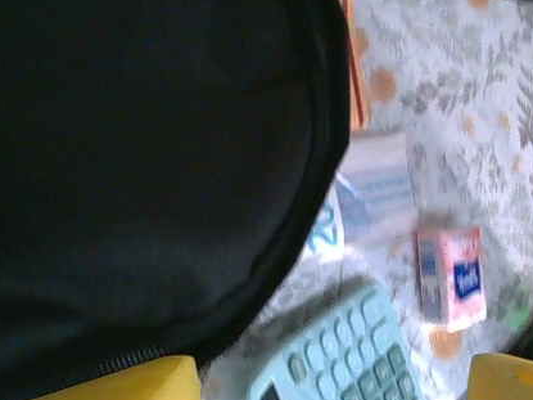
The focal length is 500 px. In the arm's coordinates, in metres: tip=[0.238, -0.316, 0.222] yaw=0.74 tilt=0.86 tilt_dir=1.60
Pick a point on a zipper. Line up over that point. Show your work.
Zipper: at (302, 19)
Spot straight below the gripper: (174, 336)
Offset right in the image ≈ 0.058 m
Offset up in the image ≈ 0.133 m
Image right, in the arm's axes = (cos(yaw), sin(yaw)) = (cos(0.74), sin(0.74)) = (0.738, 0.674)
Image up, in the arm's axes = (-sin(yaw), cos(yaw)) = (-0.674, 0.738)
Move = offset right * image right + offset up * image up = 0.058 * (0.738, 0.674) + 0.133 * (-0.674, 0.738) = (-0.047, 0.137) m
Goal = tip + move = (0.238, -0.316) + (-0.047, 0.137) = (0.191, -0.179) m
Length of the move = sqrt((-0.047)^2 + 0.137^2) = 0.145 m
Lined up already (within 0.02 m)? 0.145 >= 0.02, so no
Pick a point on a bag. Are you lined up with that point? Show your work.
Bag: at (157, 7)
Spot straight below the gripper: (174, 336)
Offset right in the image ≈ -0.002 m
Offset up in the image ≈ 0.129 m
Image right, in the arm's axes = (cos(yaw), sin(yaw)) = (cos(0.74), sin(0.74)) = (0.738, 0.674)
Image up, in the arm's axes = (-sin(yaw), cos(yaw)) = (-0.674, 0.738)
Move = offset right * image right + offset up * image up = -0.002 * (0.738, 0.674) + 0.129 * (-0.674, 0.738) = (-0.088, 0.094) m
Goal = tip + move = (0.238, -0.316) + (-0.088, 0.094) = (0.150, -0.222) m
Length of the move = sqrt((-0.088)^2 + 0.094^2) = 0.129 m
Lined up (within 0.02 m)? 0.129 >= 0.02, so no
